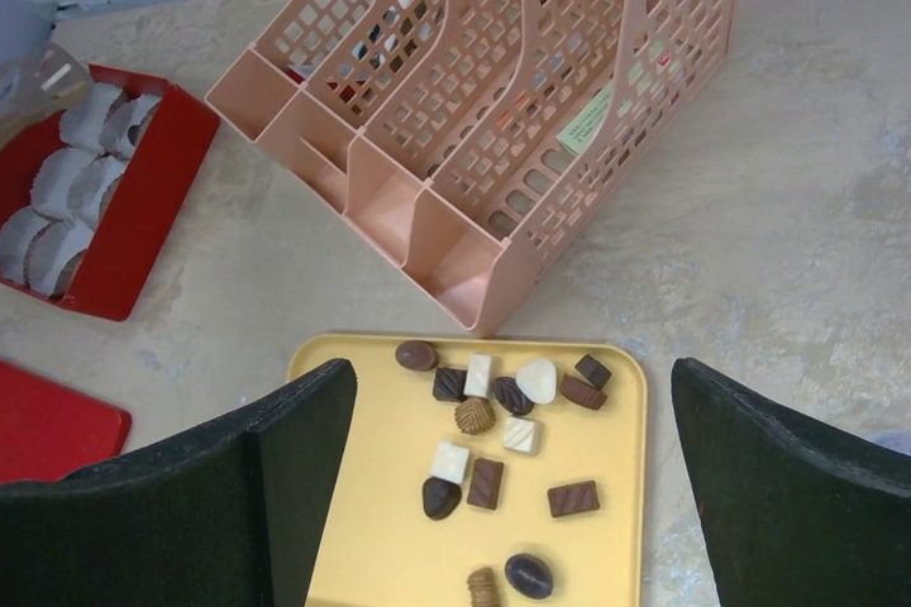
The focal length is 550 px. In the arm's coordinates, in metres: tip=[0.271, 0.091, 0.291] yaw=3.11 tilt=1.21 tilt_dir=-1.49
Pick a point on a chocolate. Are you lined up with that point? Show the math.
Chocolate: pixel (572, 498)
Spot straight below the gripper: (616, 440)
Error right in the picture ≈ -0.032 m
Error up in the picture ≈ -0.041 m
Picture right, in the arm's axes = (cos(yaw), sin(yaw)) = (cos(3.11), sin(3.11)) = (-1.000, 0.032)
Picture up, in the arm's axes = (-sin(yaw), cos(yaw)) = (-0.032, -1.000)
Move = error right · picture right + error up · picture up = -0.032 · (-1.000, 0.032) + (-0.041) · (-0.032, -1.000) = (0.033, 0.040) m
New position = tip + move = (0.271, 0.091) + (0.033, 0.040) = (0.304, 0.131) m
Distance to move = √(0.033² + 0.040²) = 0.052 m
Lined up (within 0.02 m)? 0.052 ≥ 0.02, so no
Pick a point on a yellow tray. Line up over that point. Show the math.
Yellow tray: pixel (397, 559)
Spot straight below the gripper: (616, 440)
Error right in the picture ≈ -0.173 m
Error up in the picture ≈ -0.089 m
Picture right, in the arm's axes = (cos(yaw), sin(yaw)) = (cos(3.11), sin(3.11)) = (-1.000, 0.032)
Picture up, in the arm's axes = (-sin(yaw), cos(yaw)) = (-0.032, -1.000)
Move = error right · picture right + error up · picture up = -0.173 · (-1.000, 0.032) + (-0.089) · (-0.032, -1.000) = (0.176, 0.083) m
New position = tip + move = (0.271, 0.091) + (0.176, 0.083) = (0.447, 0.174) m
Distance to move = √(0.176² + 0.083²) = 0.195 m
Lined up before the move (within 0.02 m)? 0.195 ≥ 0.02, so no
